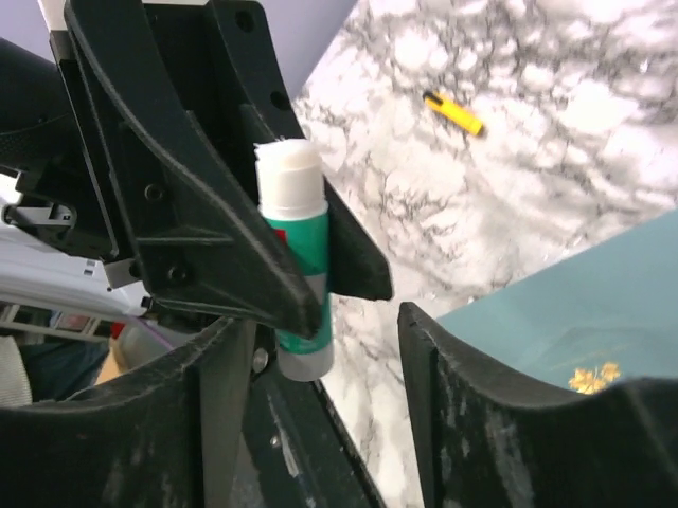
the small gold sticker lateral offset relative to the gripper ... 6.9 inches right
the envelope lateral side relative to the gripper ... right
jaw tips to the small gold sticker forward along the gripper's axis ... 1.3 inches
the glue stick z-depth ... 4.5 inches
the envelope ahead of fingertips along the gripper's pointing direction ... 2.9 inches
